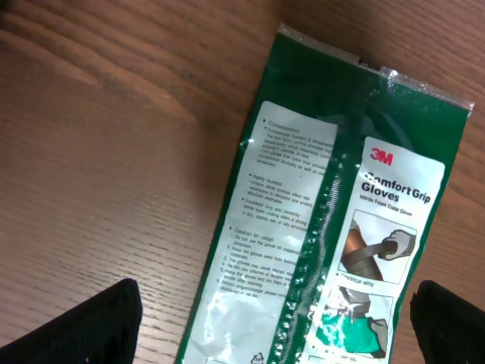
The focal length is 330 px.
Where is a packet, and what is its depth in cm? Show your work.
Location: (354, 130)
Opposite edges: (226, 192), (419, 256)
Apparent size = sqrt((419 - 226)^2 + (256 - 192)^2) = 203 px
True size ≈ 13.4 cm
Depth = focal length * true size / apparent size = 330 * 13.4 / 203 = 21.8 cm
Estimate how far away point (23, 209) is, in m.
0.19
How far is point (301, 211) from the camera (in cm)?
20.1
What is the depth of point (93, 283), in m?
0.20
